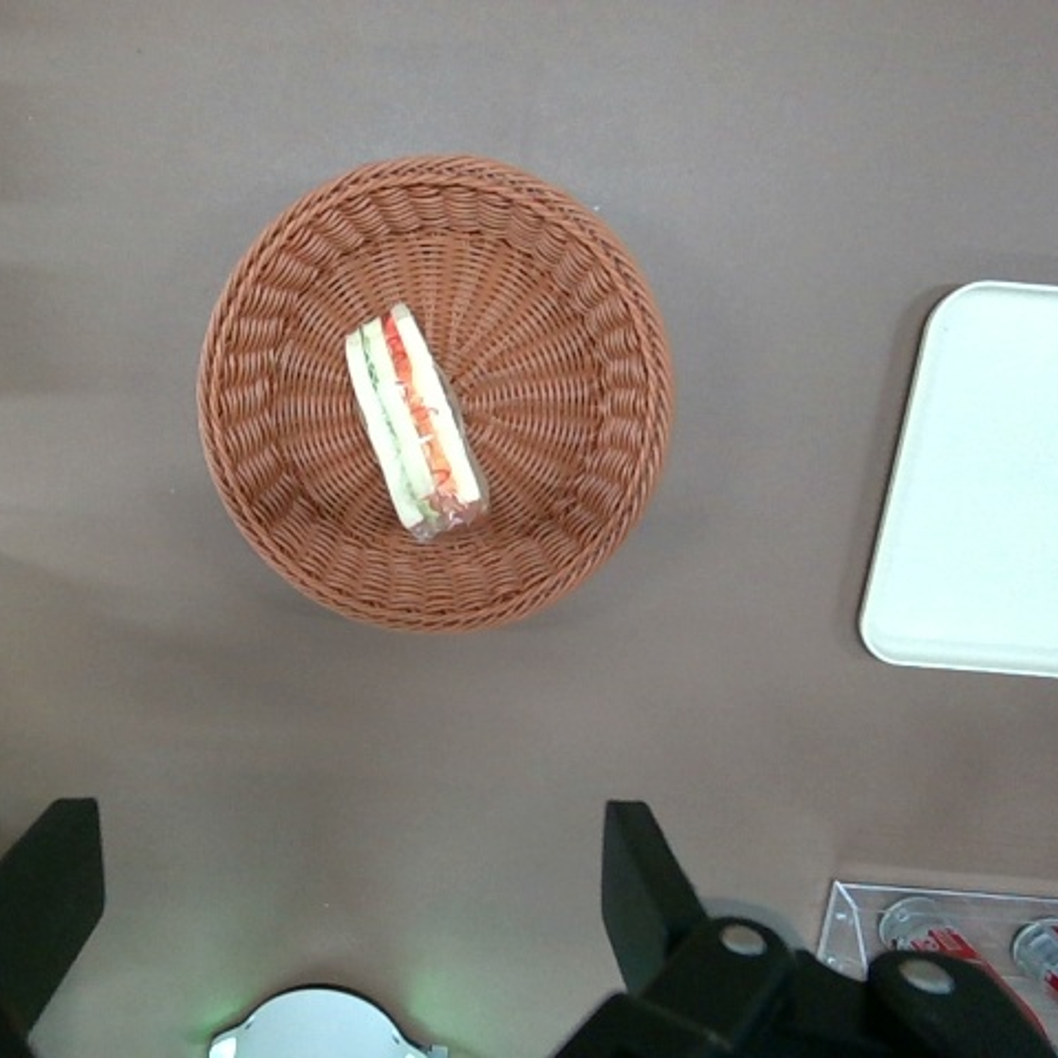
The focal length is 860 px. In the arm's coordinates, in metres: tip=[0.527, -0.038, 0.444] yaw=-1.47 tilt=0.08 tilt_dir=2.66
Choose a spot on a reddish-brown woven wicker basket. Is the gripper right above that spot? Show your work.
Reddish-brown woven wicker basket: at (560, 397)
Spot straight below the gripper: (422, 501)
Offset right in the image ≈ 0.088 m
Offset up in the image ≈ 0.048 m
Image right, in the arm's axes = (cos(yaw), sin(yaw)) = (cos(-1.47), sin(-1.47)) = (0.101, -0.995)
Image up, in the arm's axes = (-sin(yaw), cos(yaw)) = (0.995, 0.101)
Move = offset right × image right + offset up × image up = 0.088 × (0.101, -0.995) + 0.048 × (0.995, 0.101) = (0.057, -0.083) m
New position = tip + move = (0.527, -0.038) + (0.057, -0.083) = (0.584, -0.121) m
Length of the move = √(0.057² + (-0.083)²) = 0.101 m
Lined up (within 0.02 m)? 0.101 ≥ 0.02, so no
